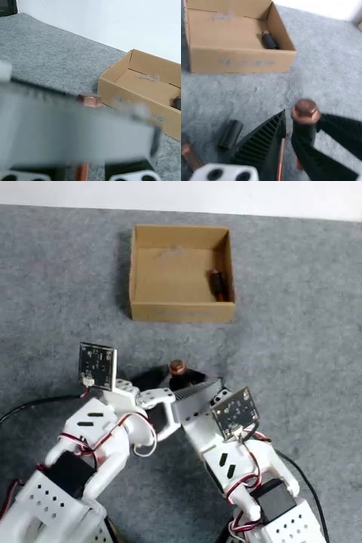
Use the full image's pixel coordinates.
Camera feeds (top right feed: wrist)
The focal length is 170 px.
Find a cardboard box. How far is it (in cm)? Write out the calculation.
Location: (240, 60)
Edges: (186, 36), (288, 36)
Apparent span = 288 - 186 = 102 px
Physical span ≈ 15.4 cm
Distance = focal length * physical span / apparent span = 170 * 15.4 / 102 = 25.7 cm
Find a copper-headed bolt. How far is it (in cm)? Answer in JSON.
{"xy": [304, 110], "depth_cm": 10.9}
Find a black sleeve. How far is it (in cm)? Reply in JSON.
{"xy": [304, 130], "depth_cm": 11.2}
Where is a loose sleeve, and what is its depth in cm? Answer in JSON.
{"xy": [230, 133], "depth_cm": 19.9}
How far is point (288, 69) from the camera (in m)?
0.32
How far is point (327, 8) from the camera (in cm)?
50.8
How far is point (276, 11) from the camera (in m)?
0.33
